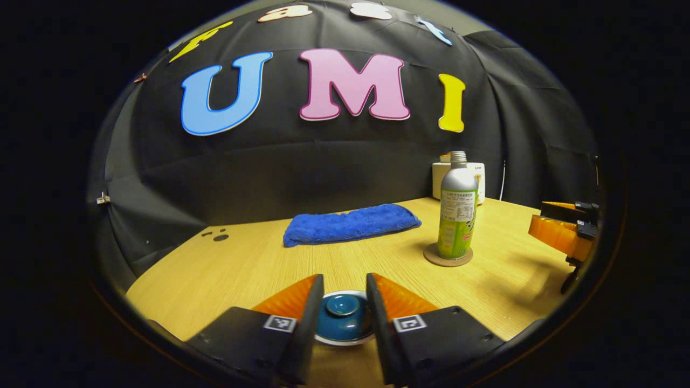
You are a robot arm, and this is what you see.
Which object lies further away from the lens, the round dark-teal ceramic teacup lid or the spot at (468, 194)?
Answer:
the spot at (468, 194)
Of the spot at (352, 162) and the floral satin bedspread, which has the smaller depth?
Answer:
This photo doesn't show any floral satin bedspread.
